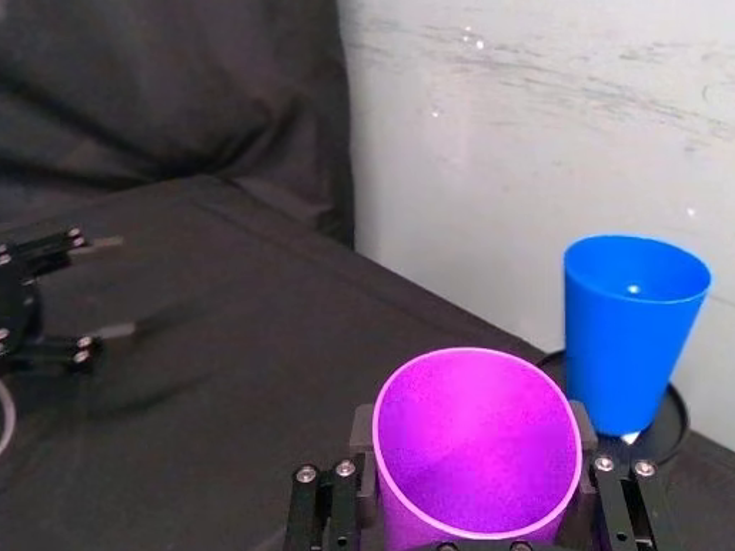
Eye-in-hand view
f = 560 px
Edge to edge, the blue cup seen at column 631, row 327 spans 5.2cm.
From the lens, the purple cup seen at column 473, row 453 is about 17.1cm away.
The true length of the blue cup seen at column 631, row 327, not its pixel size, is 9.4cm.
From the viewpoint of this photo, the blue cup seen at column 631, row 327 is 22.8cm away.
